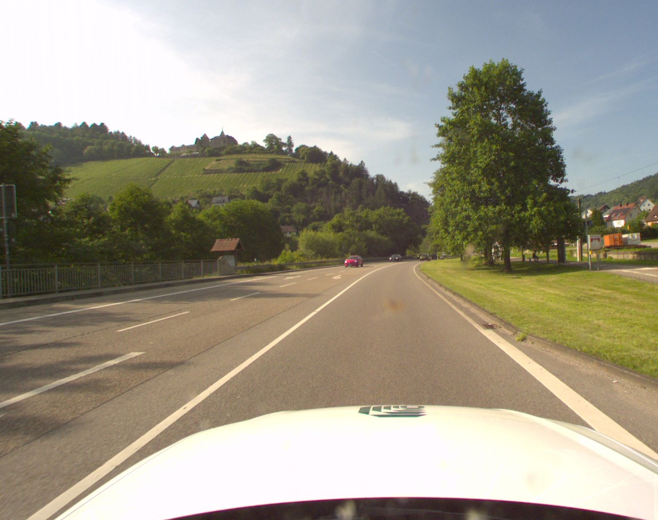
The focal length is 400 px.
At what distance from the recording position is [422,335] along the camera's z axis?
751cm

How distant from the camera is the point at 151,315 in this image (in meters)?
11.7

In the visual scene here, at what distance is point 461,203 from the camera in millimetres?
25657

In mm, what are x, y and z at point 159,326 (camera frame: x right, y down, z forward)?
(-3677, 1457, 9644)

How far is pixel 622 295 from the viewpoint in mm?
11281

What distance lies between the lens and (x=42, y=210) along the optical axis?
24978 mm

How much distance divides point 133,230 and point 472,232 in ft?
137

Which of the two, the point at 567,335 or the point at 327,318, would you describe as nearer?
the point at 567,335

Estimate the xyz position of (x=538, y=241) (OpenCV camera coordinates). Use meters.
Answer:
(13.63, -1.14, 24.43)

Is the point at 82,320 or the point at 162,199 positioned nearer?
the point at 82,320

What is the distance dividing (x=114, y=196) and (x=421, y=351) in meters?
51.3

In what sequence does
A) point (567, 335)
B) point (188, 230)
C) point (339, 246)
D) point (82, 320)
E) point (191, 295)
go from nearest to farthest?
point (567, 335) → point (82, 320) → point (191, 295) → point (188, 230) → point (339, 246)

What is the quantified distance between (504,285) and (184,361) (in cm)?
1464

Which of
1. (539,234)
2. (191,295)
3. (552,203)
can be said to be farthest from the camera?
(539,234)

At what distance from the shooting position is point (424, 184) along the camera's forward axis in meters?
38.3

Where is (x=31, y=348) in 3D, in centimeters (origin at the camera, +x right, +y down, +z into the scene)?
(-511, 152, 794)

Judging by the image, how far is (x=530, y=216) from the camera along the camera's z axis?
920 inches

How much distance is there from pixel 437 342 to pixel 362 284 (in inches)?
561

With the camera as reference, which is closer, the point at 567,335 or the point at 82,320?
the point at 567,335

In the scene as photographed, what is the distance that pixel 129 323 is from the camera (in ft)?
34.1

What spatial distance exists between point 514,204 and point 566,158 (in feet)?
17.4

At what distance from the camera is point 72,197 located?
39414 millimetres

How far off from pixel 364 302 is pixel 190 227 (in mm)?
53603
